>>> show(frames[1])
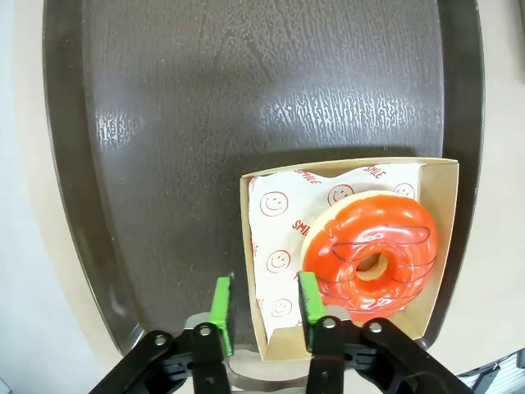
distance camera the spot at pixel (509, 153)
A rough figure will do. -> 182 millimeters
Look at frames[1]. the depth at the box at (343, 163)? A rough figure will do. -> 167 millimeters
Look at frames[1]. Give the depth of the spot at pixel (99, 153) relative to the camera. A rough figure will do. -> 190 millimeters
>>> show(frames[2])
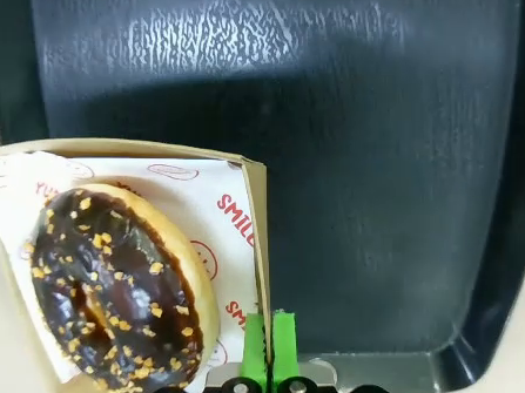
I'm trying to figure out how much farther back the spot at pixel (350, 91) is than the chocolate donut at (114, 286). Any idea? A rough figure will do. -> 56 millimeters
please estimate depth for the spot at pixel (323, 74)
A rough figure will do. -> 195 millimeters
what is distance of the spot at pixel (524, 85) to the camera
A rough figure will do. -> 183 millimeters
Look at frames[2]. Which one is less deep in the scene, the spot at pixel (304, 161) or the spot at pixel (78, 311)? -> the spot at pixel (78, 311)
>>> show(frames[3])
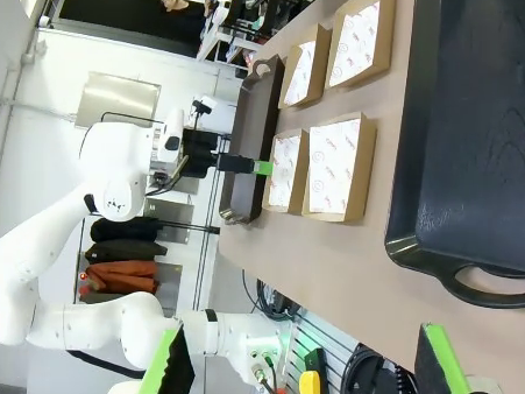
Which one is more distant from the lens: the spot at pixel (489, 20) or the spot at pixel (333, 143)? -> the spot at pixel (333, 143)
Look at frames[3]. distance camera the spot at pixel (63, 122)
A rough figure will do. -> 3690 millimeters
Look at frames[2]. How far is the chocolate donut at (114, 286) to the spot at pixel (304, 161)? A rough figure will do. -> 114 millimeters
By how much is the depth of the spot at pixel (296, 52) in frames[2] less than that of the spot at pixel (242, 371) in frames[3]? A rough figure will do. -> 812 millimeters
